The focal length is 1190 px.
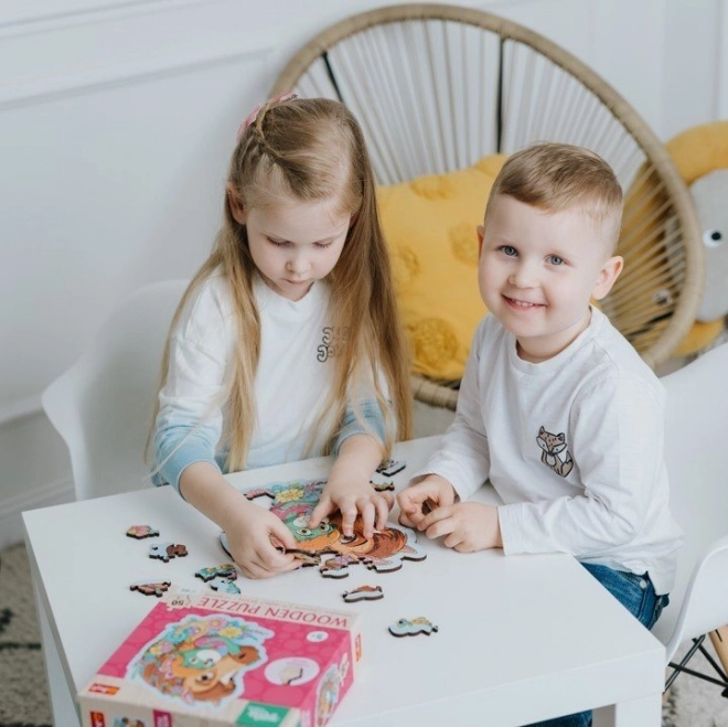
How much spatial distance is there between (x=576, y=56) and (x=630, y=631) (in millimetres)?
1979

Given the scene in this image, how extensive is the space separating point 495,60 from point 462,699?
1968 mm

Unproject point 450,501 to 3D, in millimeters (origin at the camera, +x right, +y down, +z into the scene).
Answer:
(103, 163, 1413)

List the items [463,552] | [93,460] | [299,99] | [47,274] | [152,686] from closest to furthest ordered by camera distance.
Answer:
[152,686], [463,552], [299,99], [93,460], [47,274]

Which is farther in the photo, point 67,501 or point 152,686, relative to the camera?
point 67,501

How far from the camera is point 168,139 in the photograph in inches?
94.6

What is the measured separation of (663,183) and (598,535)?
1.47m

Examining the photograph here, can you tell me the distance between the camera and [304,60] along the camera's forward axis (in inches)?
95.7

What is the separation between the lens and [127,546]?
1.35m

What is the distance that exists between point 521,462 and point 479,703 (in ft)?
1.33

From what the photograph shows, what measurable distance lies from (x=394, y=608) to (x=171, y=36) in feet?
4.97

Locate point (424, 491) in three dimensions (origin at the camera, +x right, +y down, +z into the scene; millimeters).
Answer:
(71, 150, 1398)

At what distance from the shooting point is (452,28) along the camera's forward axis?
2.65 meters

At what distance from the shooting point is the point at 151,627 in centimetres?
112

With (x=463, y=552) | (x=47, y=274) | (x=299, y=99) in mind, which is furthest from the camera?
(x=47, y=274)

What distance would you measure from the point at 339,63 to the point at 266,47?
0.52 ft

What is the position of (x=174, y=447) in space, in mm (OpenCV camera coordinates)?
(-240, 106, 1515)

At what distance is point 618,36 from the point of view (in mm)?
2939

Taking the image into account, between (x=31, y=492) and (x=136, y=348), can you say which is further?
(x=31, y=492)

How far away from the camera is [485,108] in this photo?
9.05 ft

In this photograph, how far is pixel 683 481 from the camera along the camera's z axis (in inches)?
63.1

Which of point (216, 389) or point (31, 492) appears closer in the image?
point (216, 389)

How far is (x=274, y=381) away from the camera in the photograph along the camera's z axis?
167 cm
